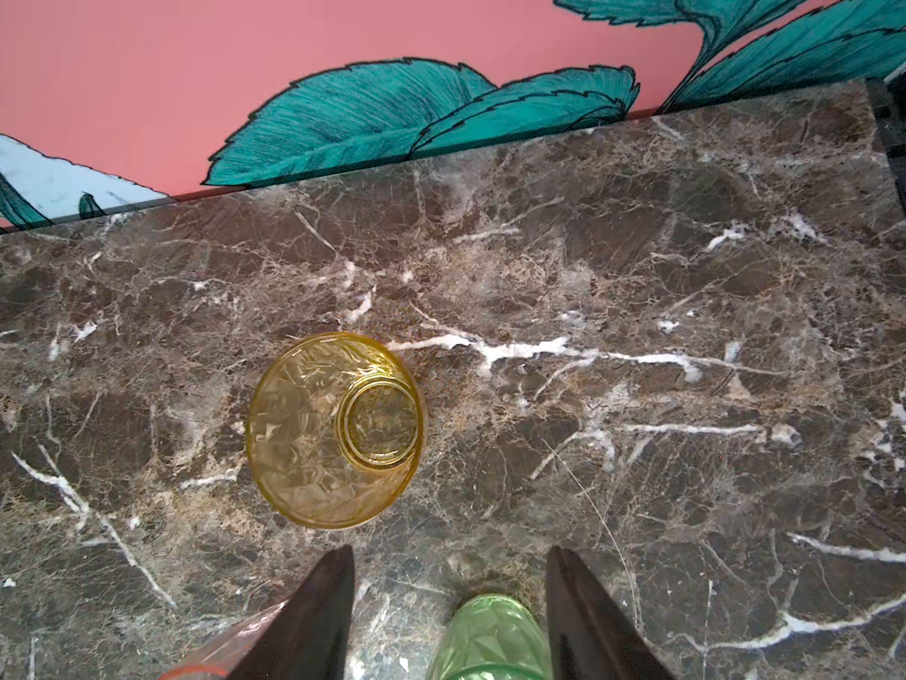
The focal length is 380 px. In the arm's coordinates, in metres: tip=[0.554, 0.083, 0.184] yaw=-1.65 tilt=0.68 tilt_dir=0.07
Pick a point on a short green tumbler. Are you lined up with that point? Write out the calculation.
Short green tumbler: pixel (494, 645)
Where the gripper would land, going straight down: (471, 485)
Gap right in the image ~ 0.013 m
Gap up in the image ~ -0.060 m
Image right, in the arm's axes = (cos(yaw), sin(yaw)) = (cos(-1.65), sin(-1.65)) = (-0.079, -0.997)
Image up, in the arm's axes = (-sin(yaw), cos(yaw)) = (0.997, -0.079)
Move = gap right * image right + gap up * image up = 0.013 * (-0.079, -0.997) + (-0.060) * (0.997, -0.079) = (-0.061, -0.008) m
Goal = tip + move = (0.554, 0.083) + (-0.061, -0.008) = (0.493, 0.075) m
Length of the move = sqrt((-0.061)**2 + (-0.008)**2) = 0.062 m
Lined up (within 0.02 m)? 0.062 >= 0.02, so no
